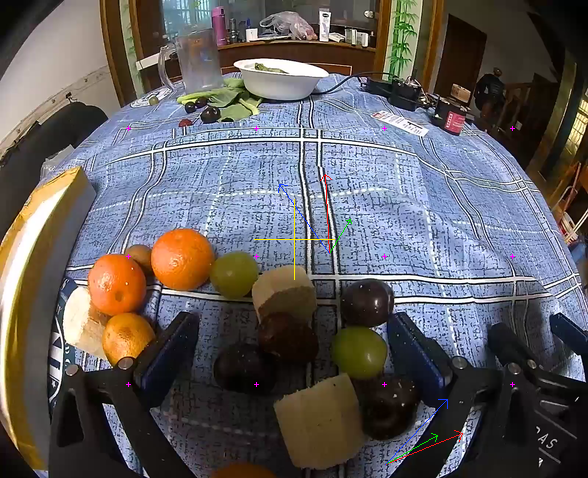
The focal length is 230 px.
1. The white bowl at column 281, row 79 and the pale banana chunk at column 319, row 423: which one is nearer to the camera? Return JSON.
{"answer": "pale banana chunk"}
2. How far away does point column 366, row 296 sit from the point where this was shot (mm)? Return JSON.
{"answer_mm": 97}
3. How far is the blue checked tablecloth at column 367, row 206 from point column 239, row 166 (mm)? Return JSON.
{"answer_mm": 114}
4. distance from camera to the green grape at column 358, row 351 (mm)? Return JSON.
{"answer_mm": 86}
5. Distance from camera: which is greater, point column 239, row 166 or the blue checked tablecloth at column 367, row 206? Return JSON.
{"answer": "point column 239, row 166"}
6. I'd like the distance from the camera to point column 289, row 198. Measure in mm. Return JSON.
{"answer_mm": 165}
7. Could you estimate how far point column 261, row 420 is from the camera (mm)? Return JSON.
{"answer_mm": 83}
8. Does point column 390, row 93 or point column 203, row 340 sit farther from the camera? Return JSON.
{"answer": "point column 390, row 93"}
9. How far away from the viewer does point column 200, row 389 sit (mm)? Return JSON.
{"answer_mm": 90}
